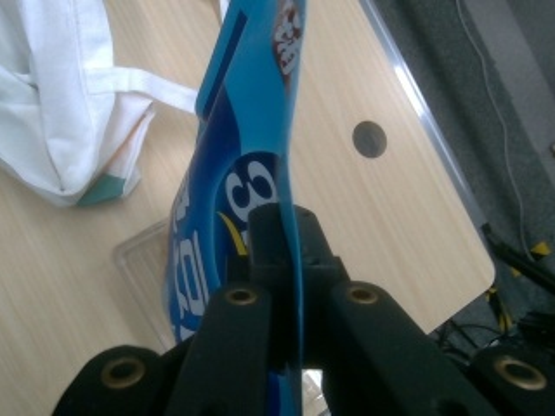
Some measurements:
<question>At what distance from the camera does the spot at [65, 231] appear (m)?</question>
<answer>0.361</answer>
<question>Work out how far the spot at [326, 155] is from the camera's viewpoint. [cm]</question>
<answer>47.0</answer>
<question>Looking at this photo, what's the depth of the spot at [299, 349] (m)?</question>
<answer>0.078</answer>
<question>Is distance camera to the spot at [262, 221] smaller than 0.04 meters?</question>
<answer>nope</answer>
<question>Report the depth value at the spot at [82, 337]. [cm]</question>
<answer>35.6</answer>
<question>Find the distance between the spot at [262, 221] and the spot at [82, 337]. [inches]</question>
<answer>13.5</answer>
